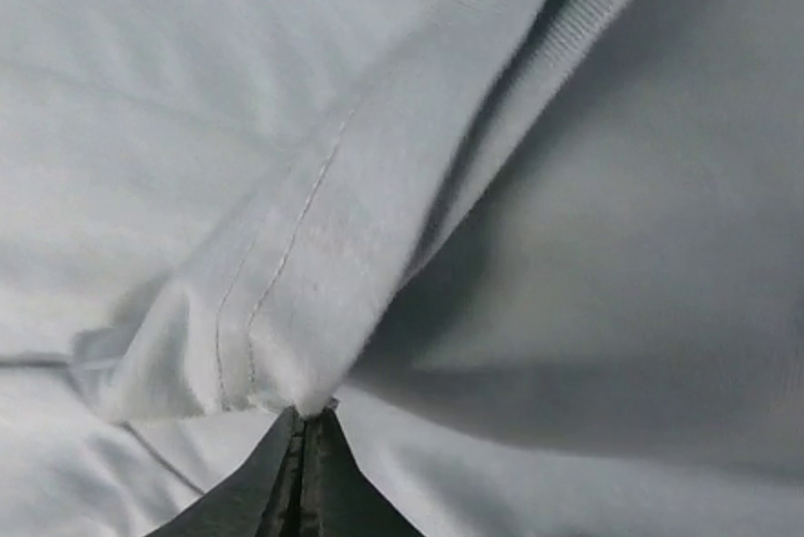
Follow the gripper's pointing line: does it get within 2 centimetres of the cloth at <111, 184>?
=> No
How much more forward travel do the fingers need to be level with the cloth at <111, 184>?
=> 7.4 centimetres along the approach axis.
